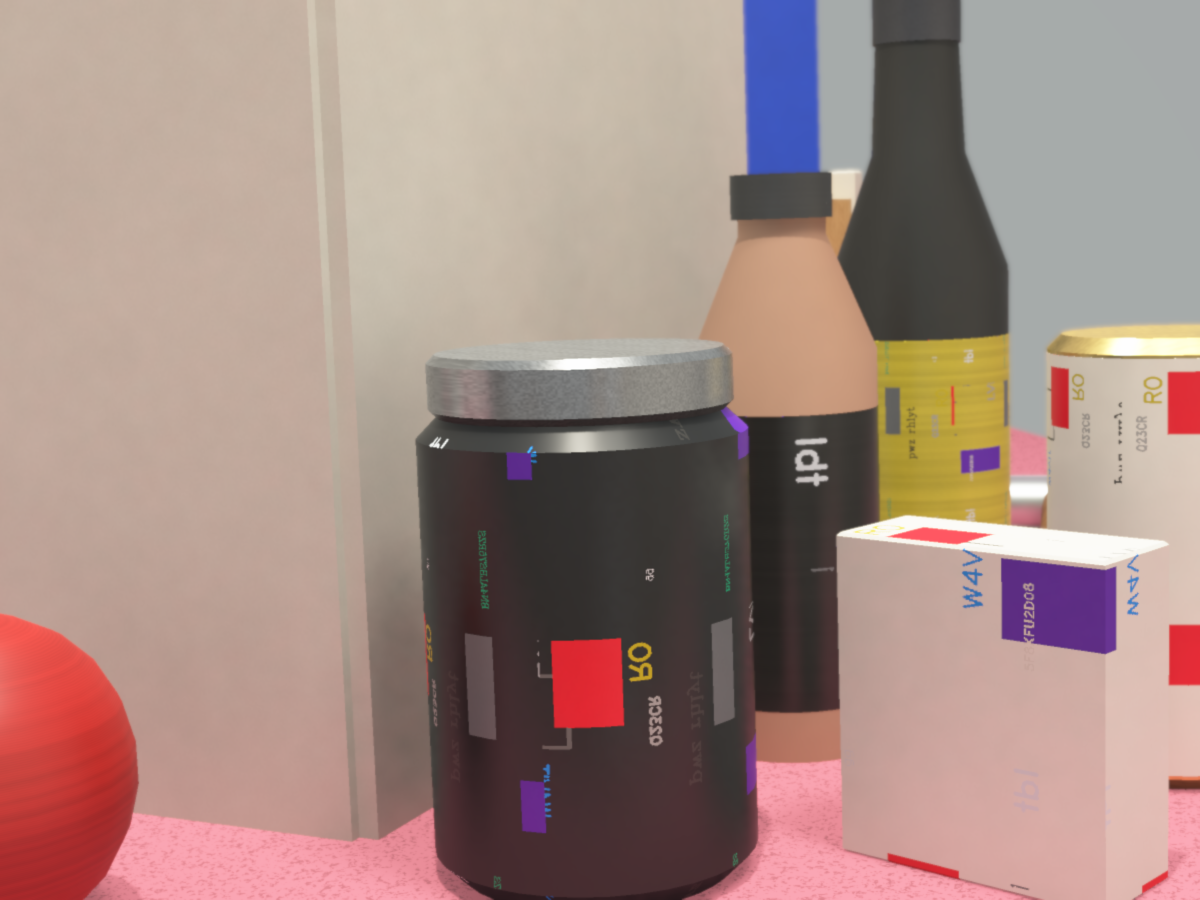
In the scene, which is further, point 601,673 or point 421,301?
point 421,301

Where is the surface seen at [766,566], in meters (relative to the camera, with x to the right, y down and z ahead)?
(0.048, 0.033, 0.522)

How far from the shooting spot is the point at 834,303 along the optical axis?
1.711ft

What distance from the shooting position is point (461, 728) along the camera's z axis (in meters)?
0.42

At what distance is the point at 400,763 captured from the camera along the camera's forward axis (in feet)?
1.58

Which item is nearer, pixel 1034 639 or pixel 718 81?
pixel 1034 639

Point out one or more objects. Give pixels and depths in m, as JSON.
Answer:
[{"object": "box", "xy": [1006, 705], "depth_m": 0.416}]

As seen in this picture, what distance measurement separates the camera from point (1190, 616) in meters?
0.48

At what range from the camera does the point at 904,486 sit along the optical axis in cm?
60.9

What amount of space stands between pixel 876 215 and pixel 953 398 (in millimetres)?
67

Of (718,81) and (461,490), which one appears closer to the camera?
(461,490)

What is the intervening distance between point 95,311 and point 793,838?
0.756 feet

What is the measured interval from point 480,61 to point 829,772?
0.737ft

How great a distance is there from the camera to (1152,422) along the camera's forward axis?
478 mm

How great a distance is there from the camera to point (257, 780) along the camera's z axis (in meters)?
0.48

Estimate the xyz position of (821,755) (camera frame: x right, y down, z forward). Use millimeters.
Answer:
(64, 89, 528)

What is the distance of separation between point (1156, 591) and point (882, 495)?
0.20 m

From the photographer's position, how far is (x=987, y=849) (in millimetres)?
424
